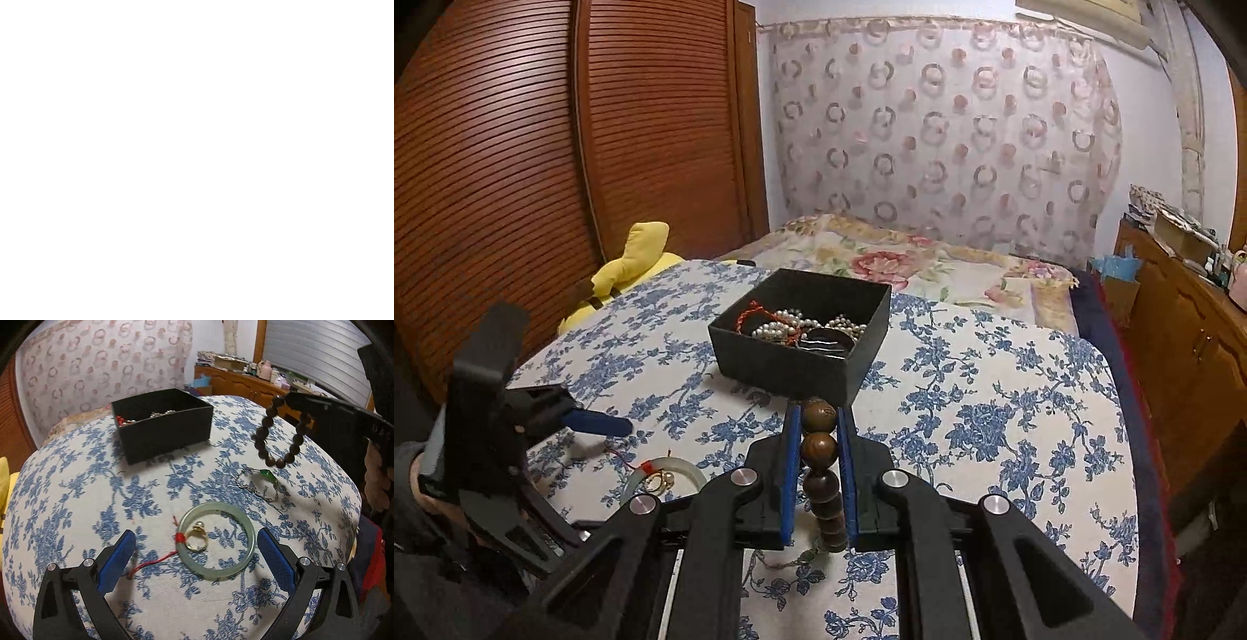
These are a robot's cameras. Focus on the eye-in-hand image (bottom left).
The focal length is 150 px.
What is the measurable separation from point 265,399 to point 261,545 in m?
1.48

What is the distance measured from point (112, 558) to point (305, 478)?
256 millimetres

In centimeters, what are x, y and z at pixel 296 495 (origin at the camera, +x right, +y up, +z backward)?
(13.2, -1.0, -16.9)

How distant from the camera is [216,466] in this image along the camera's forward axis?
0.19 m

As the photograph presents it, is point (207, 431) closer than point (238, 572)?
No

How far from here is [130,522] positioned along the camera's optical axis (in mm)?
134

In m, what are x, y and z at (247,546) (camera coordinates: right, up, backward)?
(0.046, -0.054, -0.126)

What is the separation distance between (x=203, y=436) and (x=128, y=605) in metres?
0.23

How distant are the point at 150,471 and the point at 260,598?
0.587 feet

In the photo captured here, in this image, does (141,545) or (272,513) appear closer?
(141,545)

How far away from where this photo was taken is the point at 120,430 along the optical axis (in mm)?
140

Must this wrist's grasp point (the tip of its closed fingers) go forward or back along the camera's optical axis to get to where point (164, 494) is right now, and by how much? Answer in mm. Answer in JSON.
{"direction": "forward", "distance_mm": 27}

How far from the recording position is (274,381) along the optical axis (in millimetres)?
1138

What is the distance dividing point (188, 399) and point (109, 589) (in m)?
0.27

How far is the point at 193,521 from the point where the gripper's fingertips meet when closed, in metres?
0.01

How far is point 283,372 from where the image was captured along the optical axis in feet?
3.72

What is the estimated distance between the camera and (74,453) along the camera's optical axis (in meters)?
0.20

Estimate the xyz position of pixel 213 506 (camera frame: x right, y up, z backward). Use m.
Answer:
(0.017, -0.019, -0.150)

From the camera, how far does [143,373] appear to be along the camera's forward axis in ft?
4.79

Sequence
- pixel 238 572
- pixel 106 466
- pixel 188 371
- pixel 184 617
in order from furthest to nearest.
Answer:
pixel 188 371 > pixel 106 466 > pixel 238 572 > pixel 184 617

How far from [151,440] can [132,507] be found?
0.08 metres

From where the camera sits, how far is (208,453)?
0.21 m

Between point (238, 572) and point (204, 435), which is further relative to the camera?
point (204, 435)

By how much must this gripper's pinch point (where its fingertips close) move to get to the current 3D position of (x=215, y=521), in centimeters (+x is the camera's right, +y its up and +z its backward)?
(1.8, 0.3, -1.1)

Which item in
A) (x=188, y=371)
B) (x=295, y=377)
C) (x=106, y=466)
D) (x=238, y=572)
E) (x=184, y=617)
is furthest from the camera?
(x=188, y=371)

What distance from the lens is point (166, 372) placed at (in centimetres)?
158.2

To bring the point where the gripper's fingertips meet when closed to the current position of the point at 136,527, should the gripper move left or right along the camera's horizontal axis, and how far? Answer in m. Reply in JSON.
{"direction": "left", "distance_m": 0.057}
